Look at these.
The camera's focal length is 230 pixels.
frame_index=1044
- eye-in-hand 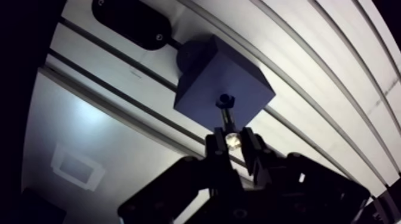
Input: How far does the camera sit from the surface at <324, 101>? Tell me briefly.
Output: I'd say 0.298 m.
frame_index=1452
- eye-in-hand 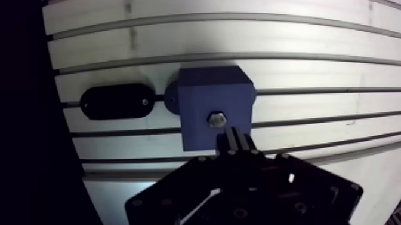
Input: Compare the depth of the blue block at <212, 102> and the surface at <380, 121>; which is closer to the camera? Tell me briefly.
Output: the blue block at <212, 102>
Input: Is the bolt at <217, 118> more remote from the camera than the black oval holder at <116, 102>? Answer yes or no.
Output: no
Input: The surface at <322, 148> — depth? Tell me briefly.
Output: Depth: 0.344 m.
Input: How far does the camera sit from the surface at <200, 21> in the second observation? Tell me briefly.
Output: I'd estimate 0.256 m.
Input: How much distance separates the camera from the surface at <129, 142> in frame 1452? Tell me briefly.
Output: 0.327 m from the camera.
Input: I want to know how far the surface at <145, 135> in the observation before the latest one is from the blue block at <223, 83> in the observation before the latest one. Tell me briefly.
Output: About 0.158 m apart.
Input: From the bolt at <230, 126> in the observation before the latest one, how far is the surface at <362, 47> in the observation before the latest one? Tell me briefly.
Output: About 0.245 m apart.
